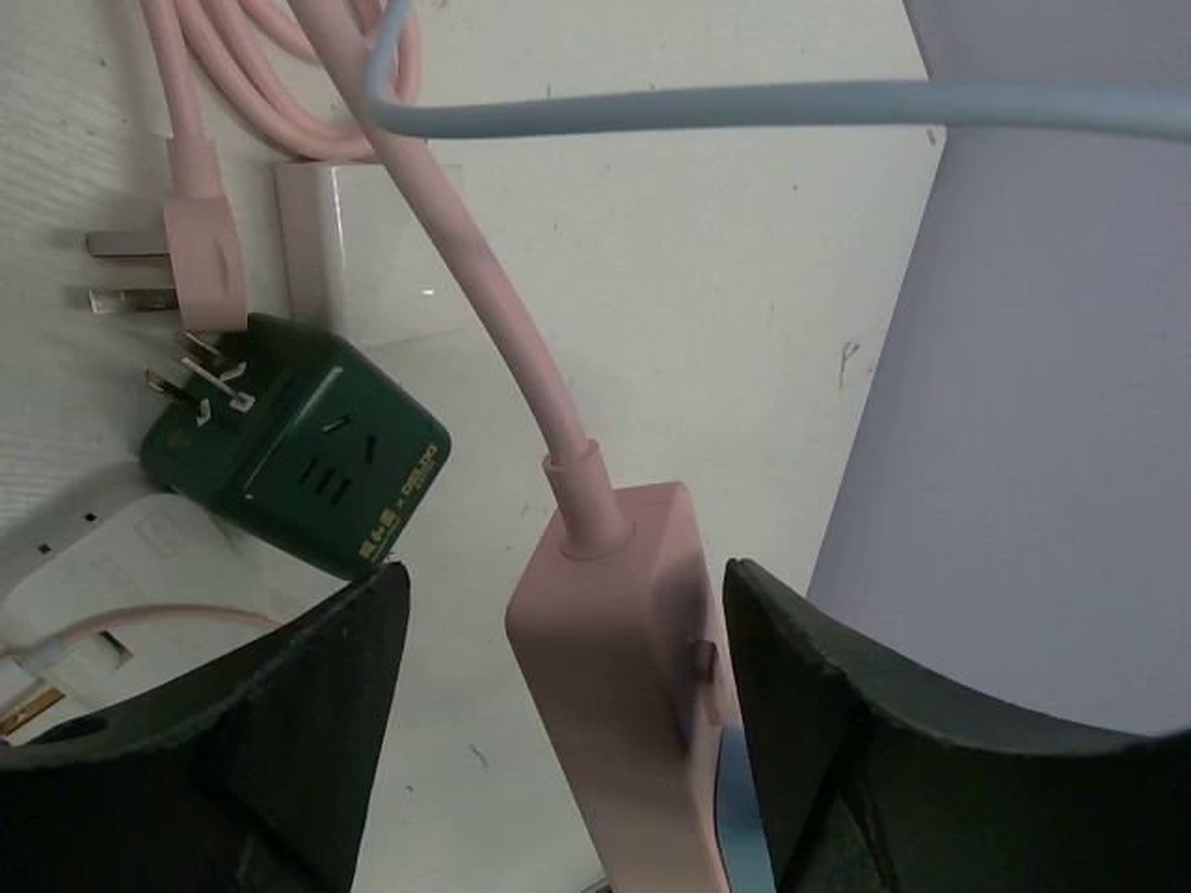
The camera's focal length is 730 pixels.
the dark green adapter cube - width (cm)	7
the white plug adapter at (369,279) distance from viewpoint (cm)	22
